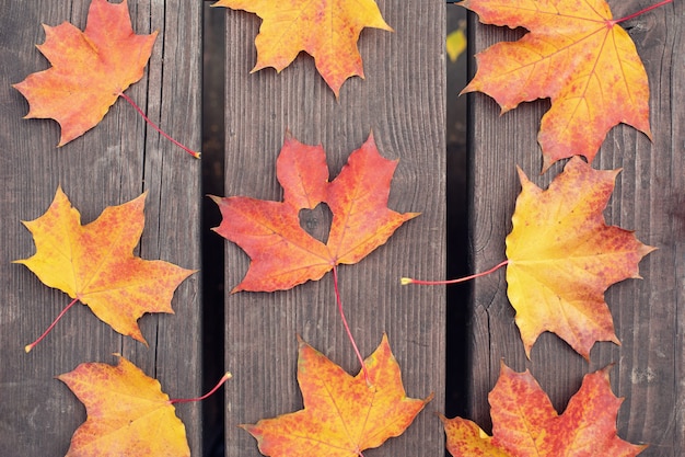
- length (the leaf stem @ 346,326): 6 centimeters
- the maple leaf @ 306,192 est. width: 9 centimeters
- the yellow maple leaf @ 568,258 - width: 9 centimeters
